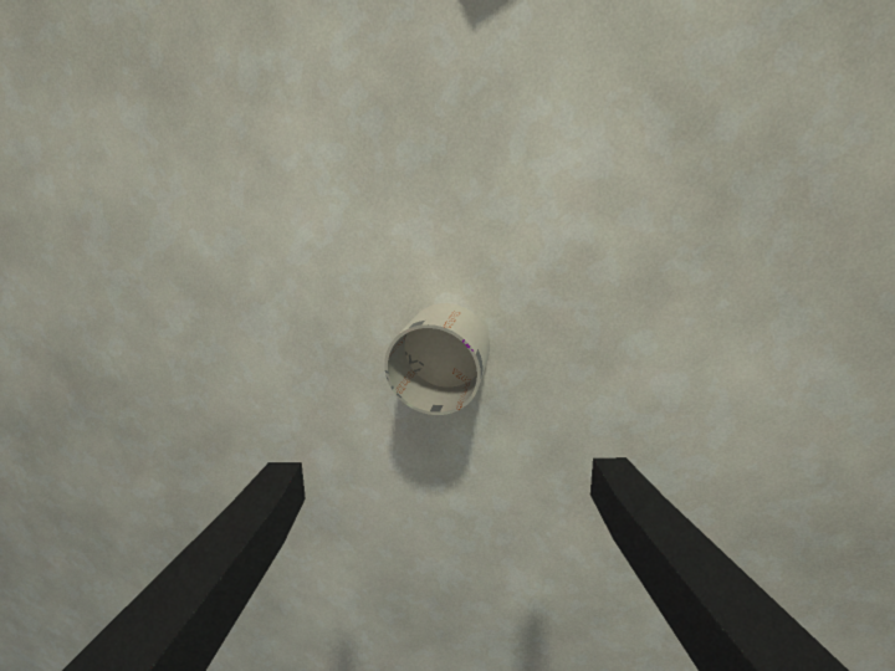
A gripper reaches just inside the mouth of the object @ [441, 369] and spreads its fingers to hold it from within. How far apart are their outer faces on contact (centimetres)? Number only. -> 3
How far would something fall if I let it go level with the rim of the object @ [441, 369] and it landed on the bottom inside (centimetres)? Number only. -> 2
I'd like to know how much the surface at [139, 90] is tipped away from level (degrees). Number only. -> 0
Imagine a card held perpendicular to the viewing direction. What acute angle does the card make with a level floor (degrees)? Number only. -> 24
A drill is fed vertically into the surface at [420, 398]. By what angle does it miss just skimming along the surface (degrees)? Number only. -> 0
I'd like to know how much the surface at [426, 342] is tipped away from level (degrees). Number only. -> 0
